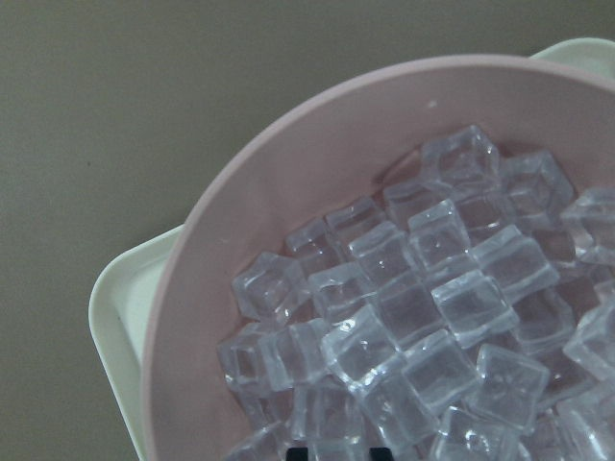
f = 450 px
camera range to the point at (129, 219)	25.2 cm
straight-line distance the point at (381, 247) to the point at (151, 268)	13.3 cm
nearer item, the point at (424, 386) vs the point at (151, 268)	the point at (424, 386)
